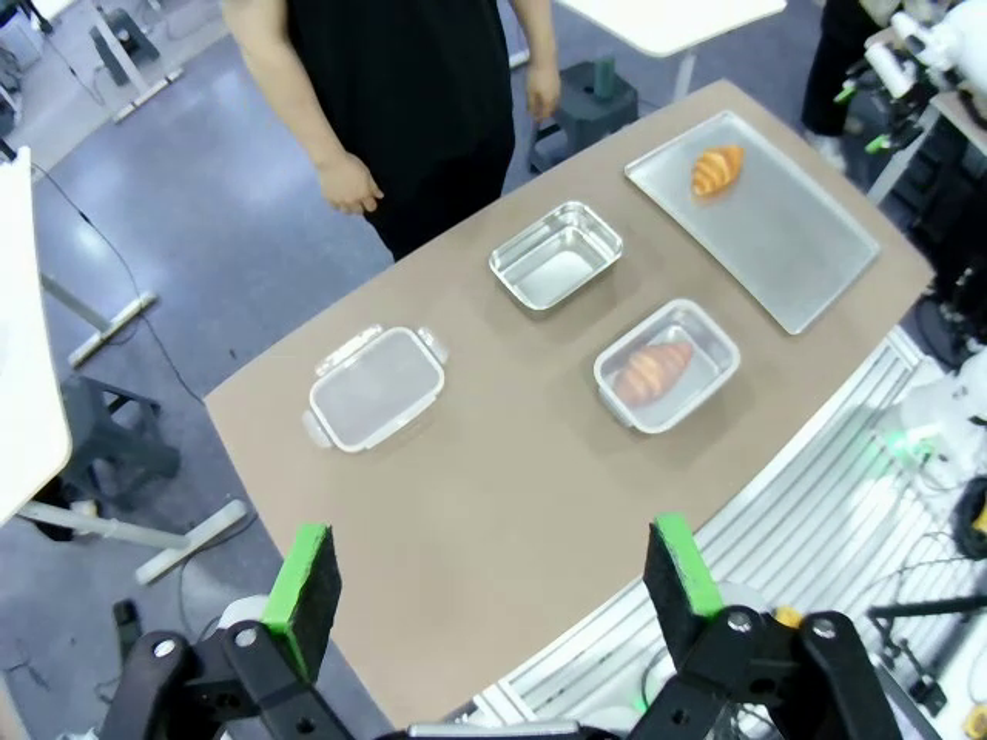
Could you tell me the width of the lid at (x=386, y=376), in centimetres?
20.5 centimetres.

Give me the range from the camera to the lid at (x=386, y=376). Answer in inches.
31.7 inches.

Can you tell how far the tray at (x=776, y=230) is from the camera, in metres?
0.864 metres.

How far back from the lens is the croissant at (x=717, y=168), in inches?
34.1 inches.

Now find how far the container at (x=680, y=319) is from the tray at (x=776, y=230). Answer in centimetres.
29.0 centimetres.

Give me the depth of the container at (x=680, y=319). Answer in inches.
30.8 inches.

